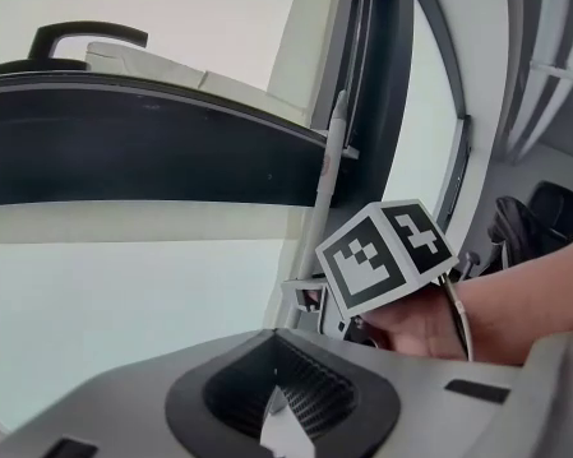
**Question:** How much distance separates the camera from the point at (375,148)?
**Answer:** Approx. 28.2cm.

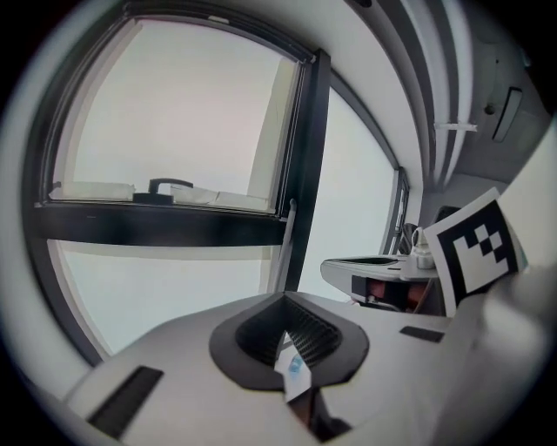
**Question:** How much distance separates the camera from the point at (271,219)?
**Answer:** Approx. 42.6cm.

